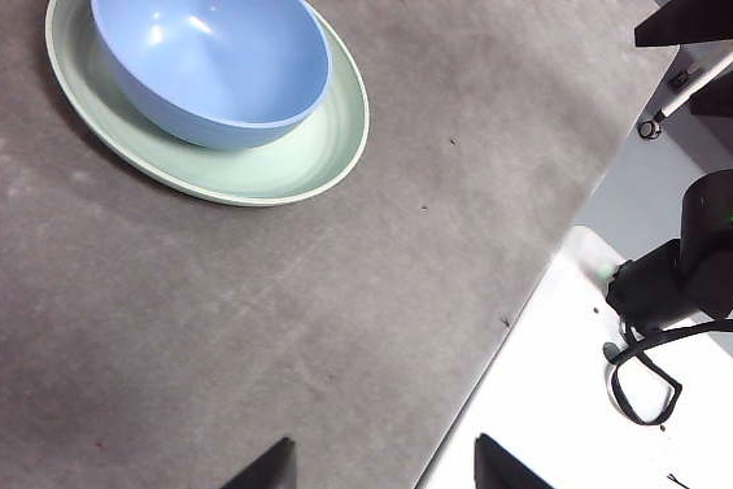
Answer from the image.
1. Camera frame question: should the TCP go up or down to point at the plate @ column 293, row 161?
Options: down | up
up
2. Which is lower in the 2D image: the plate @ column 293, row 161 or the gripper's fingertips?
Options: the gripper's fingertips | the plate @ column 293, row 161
the gripper's fingertips
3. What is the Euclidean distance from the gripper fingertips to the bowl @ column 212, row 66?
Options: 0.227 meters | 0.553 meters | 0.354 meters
0.354 meters
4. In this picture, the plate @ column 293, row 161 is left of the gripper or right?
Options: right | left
left
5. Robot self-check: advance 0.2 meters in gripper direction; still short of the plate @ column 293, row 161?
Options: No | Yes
Yes
